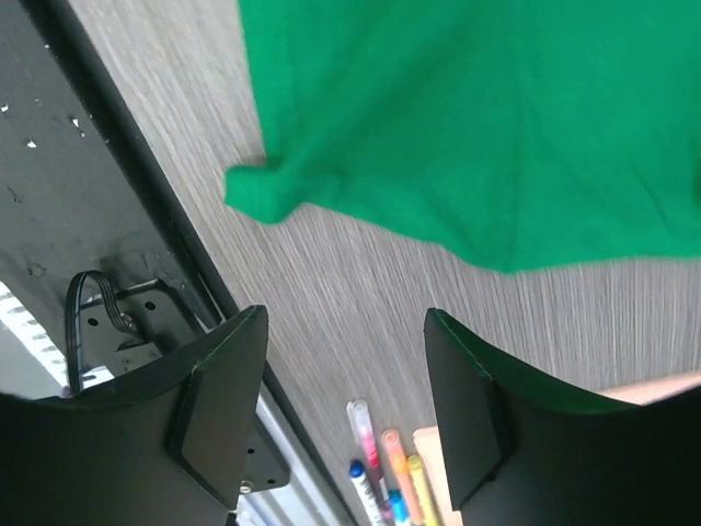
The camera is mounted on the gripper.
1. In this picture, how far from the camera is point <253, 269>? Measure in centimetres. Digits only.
25
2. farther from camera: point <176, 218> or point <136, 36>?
point <176, 218>
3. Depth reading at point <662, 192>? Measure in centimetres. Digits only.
22
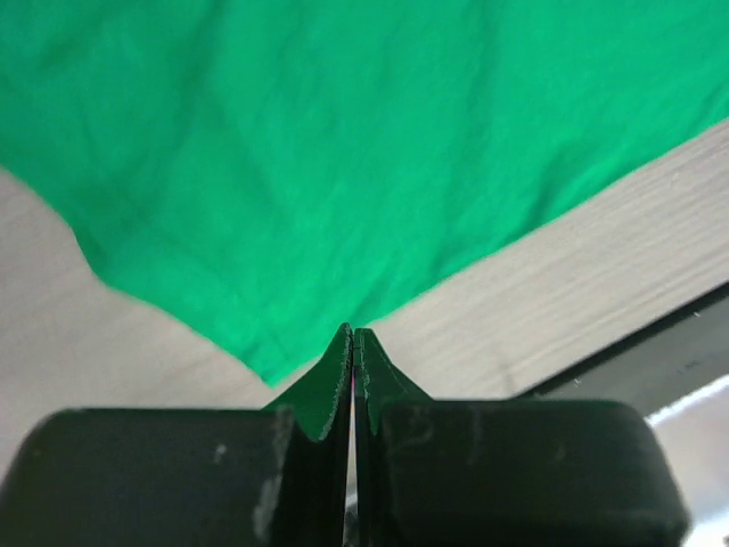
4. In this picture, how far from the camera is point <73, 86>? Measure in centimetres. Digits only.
15
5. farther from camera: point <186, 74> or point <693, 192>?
point <693, 192>
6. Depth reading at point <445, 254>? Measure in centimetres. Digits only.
24
